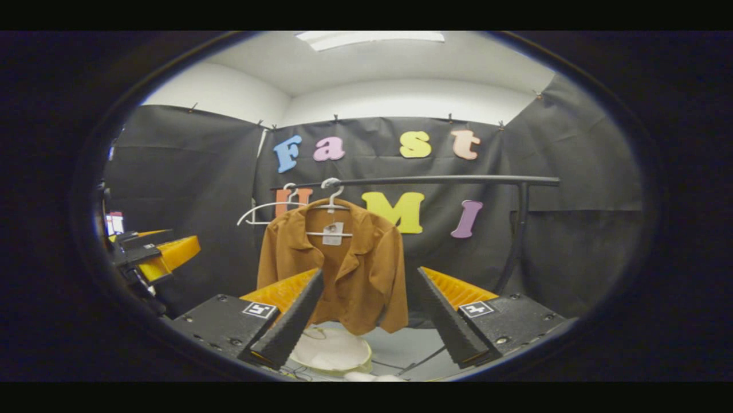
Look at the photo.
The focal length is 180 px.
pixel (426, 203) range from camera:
93.4 cm.
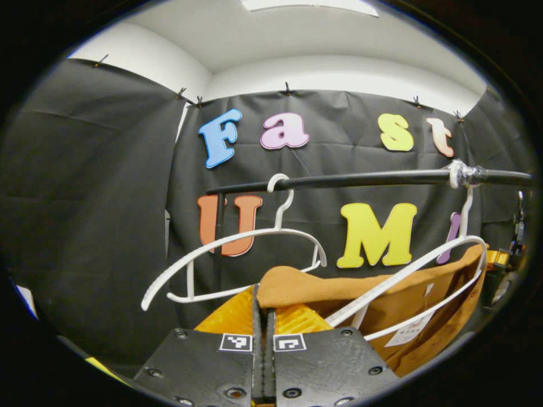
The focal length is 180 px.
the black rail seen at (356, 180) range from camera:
18.2 cm.
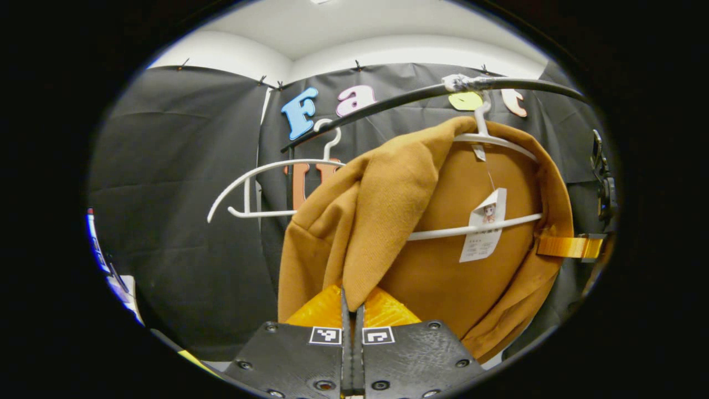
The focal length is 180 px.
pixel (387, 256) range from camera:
10.5 cm.
